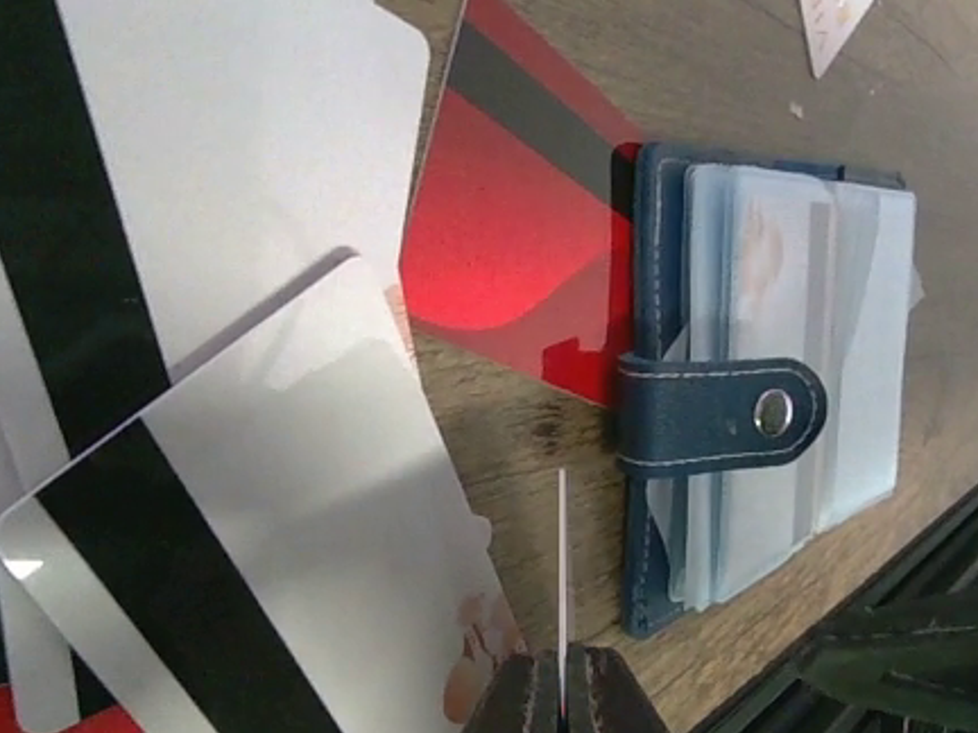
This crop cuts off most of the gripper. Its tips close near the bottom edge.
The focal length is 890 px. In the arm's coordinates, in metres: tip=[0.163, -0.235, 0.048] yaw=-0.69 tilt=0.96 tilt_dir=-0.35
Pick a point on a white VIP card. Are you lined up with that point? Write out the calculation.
White VIP card: pixel (263, 564)
Going straight down, the gripper lands at: (320, 610)
Gap right in the picture ≈ -0.009 m
Gap up in the picture ≈ 0.009 m
Picture right, in the arm's axes = (cos(yaw), sin(yaw)) = (cos(-0.69), sin(-0.69)) = (0.771, -0.637)
Picture up, in the arm's axes = (-sin(yaw), cos(yaw)) = (0.637, 0.771)
Move = gap right × picture right + gap up × picture up = -0.009 × (0.771, -0.637) + 0.009 × (0.637, 0.771) = (-0.001, 0.013) m
Target = tip + move = (0.163, -0.235) + (-0.001, 0.013) = (0.162, -0.222) m
Distance to move = √((-0.001)² + 0.013²) = 0.013 m
Lined up (within 0.02 m)? 0.013 < 0.02, so yes
